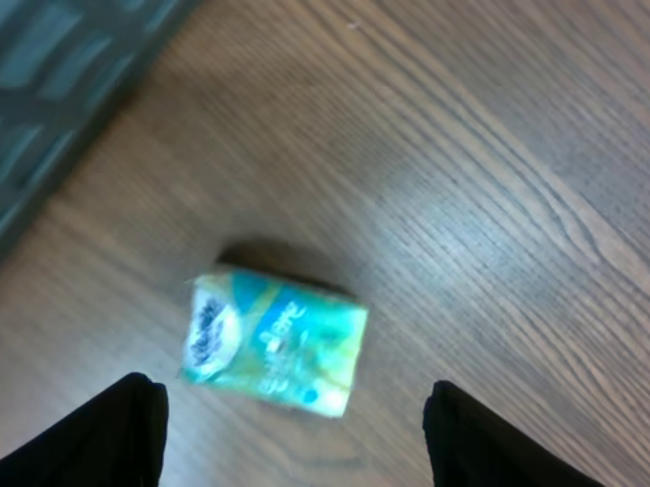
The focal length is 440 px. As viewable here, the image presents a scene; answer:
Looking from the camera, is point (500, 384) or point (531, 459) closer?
point (531, 459)

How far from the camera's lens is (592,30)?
0.670 ft

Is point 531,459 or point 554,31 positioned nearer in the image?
point 531,459

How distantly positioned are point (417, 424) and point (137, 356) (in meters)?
0.14

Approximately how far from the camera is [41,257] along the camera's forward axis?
8.35 inches

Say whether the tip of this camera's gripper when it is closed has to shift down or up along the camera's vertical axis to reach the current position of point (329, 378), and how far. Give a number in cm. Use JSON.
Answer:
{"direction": "down", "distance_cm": 2.4}

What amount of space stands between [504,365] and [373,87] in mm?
147

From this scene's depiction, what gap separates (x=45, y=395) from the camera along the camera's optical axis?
220mm

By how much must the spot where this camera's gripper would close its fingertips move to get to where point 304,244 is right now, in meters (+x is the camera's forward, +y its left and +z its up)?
(0.117, 0.002, 0.034)

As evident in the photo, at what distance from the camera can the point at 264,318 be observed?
18.5 centimetres

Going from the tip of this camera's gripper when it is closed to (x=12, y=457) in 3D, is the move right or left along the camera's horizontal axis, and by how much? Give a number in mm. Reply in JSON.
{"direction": "left", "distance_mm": 34}

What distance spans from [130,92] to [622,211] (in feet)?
0.78

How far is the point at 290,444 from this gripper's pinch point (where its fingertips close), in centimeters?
14.6

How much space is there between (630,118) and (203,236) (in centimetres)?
20.3

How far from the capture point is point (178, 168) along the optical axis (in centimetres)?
20.8

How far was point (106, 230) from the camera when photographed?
210 mm

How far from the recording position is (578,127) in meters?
0.21

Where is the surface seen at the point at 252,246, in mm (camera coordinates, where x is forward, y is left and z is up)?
(212, 35, -2)

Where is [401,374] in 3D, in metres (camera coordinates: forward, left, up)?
(0.219, -0.037, -0.064)

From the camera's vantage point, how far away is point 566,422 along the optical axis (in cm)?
22.2

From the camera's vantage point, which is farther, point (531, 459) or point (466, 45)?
point (466, 45)

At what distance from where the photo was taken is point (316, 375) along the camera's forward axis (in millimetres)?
190

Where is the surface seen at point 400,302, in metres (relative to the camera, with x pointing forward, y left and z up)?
(0.215, -0.036, -0.028)

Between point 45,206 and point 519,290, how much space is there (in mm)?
235

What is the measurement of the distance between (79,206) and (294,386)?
137 millimetres
